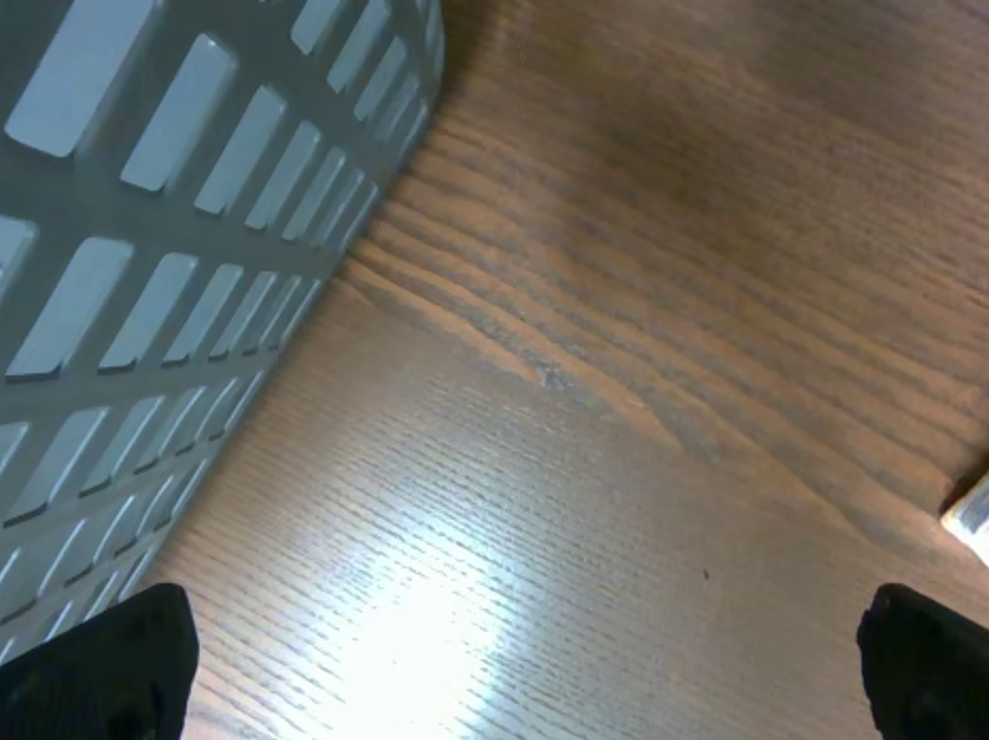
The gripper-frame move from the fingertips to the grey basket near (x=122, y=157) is 5.9 centimeters left, 5.7 centimeters up and 3.6 centimeters forward.
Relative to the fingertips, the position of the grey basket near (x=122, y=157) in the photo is higher.
